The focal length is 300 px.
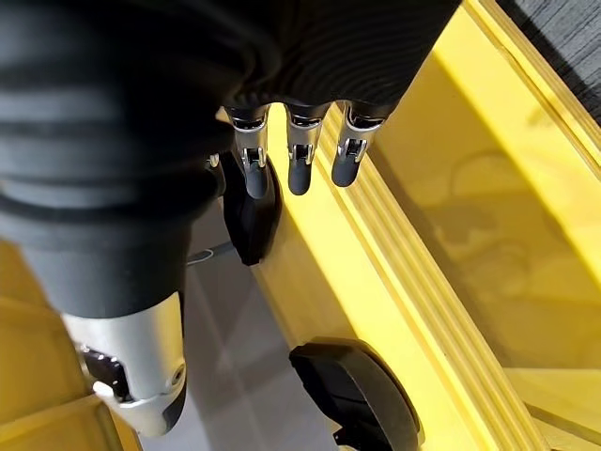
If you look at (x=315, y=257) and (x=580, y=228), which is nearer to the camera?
(x=315, y=257)

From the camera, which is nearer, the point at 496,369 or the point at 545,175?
the point at 496,369

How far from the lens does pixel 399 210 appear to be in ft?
0.776

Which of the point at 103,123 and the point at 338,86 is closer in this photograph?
the point at 103,123

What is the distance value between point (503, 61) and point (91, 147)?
1.700ft

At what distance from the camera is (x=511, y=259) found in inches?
19.95

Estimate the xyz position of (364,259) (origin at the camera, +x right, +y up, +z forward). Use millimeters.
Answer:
(63, -16, 236)

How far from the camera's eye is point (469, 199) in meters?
0.529

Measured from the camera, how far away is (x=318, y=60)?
0.072 metres

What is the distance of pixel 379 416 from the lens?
0.249m

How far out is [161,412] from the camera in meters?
0.081

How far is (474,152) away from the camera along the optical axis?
48.0cm

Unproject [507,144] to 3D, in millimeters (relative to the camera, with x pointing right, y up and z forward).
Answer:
(323, 139, 432)

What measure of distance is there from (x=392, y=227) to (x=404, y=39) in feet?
0.565

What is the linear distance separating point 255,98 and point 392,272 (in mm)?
172

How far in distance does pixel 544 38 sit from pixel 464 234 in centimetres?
34.5

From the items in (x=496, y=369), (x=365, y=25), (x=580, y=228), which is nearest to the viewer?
(x=365, y=25)

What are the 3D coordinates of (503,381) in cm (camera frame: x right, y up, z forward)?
(15.6, -10.2, 21.2)

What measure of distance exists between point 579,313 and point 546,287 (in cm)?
5.4

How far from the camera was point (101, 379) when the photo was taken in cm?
7.2

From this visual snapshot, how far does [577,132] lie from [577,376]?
1.314 feet

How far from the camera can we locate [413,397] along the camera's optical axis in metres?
0.251

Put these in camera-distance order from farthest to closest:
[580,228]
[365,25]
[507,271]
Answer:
[507,271], [580,228], [365,25]
